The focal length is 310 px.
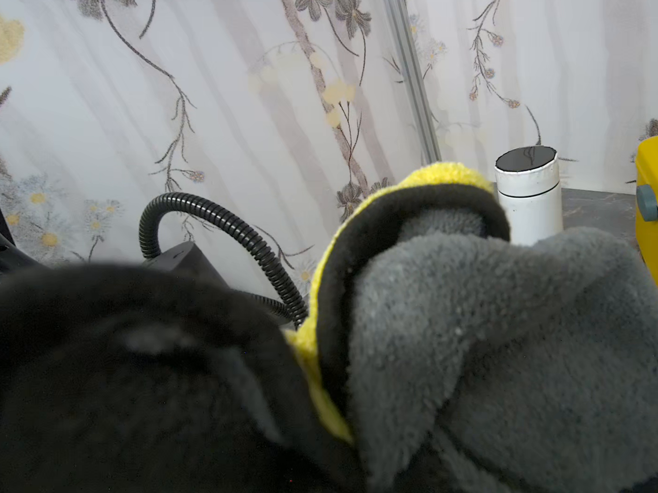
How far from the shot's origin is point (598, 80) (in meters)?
0.508

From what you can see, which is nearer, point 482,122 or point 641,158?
point 641,158

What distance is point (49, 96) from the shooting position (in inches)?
19.75

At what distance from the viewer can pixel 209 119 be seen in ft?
1.999

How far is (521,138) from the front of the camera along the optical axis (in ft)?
2.212

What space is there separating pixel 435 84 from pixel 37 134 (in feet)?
2.626

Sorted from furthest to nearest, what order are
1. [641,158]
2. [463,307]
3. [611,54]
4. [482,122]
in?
[482,122] > [611,54] > [641,158] > [463,307]

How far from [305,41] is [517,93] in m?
0.469

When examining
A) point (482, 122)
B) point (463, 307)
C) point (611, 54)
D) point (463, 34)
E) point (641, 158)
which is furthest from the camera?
point (482, 122)

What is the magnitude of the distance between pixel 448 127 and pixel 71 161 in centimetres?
80.7

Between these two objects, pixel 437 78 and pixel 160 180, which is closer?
pixel 160 180

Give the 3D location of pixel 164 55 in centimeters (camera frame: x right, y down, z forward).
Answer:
(-28.0, -30.8, 55.4)

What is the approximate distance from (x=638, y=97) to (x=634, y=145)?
0.081 m

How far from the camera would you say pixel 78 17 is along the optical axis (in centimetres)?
49.3

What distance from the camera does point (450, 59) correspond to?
714 mm

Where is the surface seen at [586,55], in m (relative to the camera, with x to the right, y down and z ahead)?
(0.461, -0.320, 0.505)

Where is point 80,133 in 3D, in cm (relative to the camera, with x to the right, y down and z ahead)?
(-38.9, -16.8, 52.9)

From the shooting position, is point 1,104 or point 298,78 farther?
point 298,78

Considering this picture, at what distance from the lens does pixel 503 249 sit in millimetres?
60

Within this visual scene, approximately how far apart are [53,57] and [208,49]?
0.723ft

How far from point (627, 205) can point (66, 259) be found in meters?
0.976

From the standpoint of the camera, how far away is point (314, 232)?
2.499 ft

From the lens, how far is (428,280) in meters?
0.059
